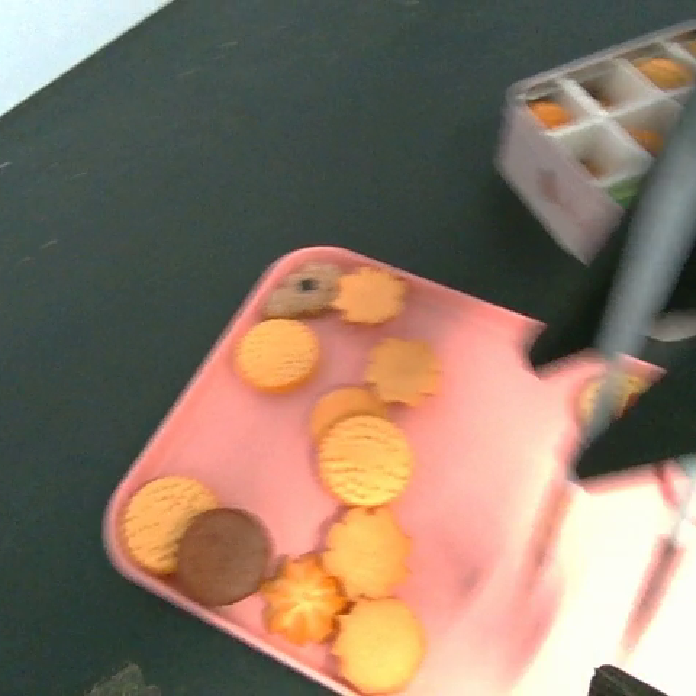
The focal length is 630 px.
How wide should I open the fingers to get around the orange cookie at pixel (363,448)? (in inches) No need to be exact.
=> roughly 2 in
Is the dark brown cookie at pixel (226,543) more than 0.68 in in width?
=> yes
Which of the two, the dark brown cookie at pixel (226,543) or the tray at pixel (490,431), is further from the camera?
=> the tray
